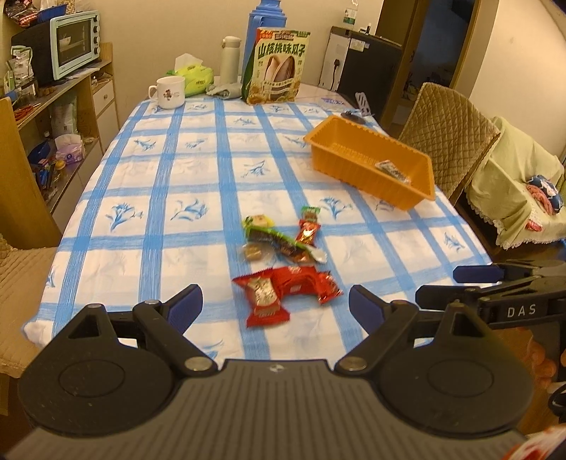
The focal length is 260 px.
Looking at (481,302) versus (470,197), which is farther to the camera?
(470,197)

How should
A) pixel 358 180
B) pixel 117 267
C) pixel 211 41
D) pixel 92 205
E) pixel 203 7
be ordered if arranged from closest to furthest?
1. pixel 117 267
2. pixel 92 205
3. pixel 358 180
4. pixel 203 7
5. pixel 211 41

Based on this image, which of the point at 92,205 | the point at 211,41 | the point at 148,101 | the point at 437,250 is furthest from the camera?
the point at 211,41

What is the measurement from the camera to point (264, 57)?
2.087 ft

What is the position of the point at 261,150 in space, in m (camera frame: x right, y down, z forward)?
(-0.030, -0.155, 0.548)

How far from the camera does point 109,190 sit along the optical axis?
0.396 metres

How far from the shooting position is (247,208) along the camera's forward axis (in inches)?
16.33

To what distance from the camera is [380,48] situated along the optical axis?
98.8 centimetres

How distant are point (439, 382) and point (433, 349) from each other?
14 millimetres

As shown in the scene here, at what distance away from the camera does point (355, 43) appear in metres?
0.970

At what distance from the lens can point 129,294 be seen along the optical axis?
0.913ft

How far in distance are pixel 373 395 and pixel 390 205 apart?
0.488 metres

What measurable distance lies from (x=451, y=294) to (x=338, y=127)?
1.773ft

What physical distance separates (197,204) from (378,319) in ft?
1.162

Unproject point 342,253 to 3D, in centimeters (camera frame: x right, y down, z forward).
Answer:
(9.8, 4.4, 37.8)

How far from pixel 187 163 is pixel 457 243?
562 mm

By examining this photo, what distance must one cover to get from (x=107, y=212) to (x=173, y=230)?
0.412 ft

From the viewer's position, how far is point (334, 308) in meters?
0.312

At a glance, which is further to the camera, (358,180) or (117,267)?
(358,180)

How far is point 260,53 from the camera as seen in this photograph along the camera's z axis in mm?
618

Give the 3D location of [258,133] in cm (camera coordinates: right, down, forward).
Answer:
(-4.3, -21.8, 60.8)

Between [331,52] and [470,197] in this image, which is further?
[470,197]

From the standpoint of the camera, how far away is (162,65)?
117.1 centimetres
